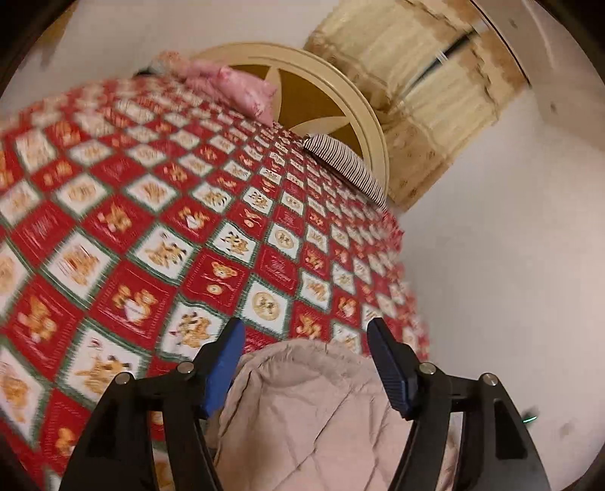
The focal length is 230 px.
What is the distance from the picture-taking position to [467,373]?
1140 millimetres

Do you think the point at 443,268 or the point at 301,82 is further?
the point at 443,268

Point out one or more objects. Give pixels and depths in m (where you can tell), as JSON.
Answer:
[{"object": "cream round headboard", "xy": [333, 87], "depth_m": 1.216}, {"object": "pale beige quilted padded garment", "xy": [303, 416]}, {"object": "striped pillow", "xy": [348, 166], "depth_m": 1.253}, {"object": "pink pillow", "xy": [235, 89], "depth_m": 0.881}]

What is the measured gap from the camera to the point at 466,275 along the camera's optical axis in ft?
4.948

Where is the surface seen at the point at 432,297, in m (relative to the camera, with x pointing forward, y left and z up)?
(1.729, -1.060, -0.306)

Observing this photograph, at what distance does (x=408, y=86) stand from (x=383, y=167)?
0.670 meters

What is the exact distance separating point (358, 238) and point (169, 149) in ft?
2.309

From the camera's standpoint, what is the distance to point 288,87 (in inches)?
47.98

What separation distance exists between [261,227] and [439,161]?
1.668 metres

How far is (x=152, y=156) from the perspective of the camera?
0.388 metres

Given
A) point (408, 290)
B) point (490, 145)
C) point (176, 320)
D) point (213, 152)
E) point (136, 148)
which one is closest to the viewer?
point (176, 320)

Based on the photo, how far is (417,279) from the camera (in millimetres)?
1957

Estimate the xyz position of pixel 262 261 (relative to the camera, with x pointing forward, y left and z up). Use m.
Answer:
(0.428, 0.079, -0.002)

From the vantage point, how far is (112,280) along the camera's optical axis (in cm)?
21.4

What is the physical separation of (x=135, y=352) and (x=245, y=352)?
0.147 metres

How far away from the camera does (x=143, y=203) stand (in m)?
0.311

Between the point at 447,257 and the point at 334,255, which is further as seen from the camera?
the point at 447,257

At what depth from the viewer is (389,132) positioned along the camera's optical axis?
144.7 cm
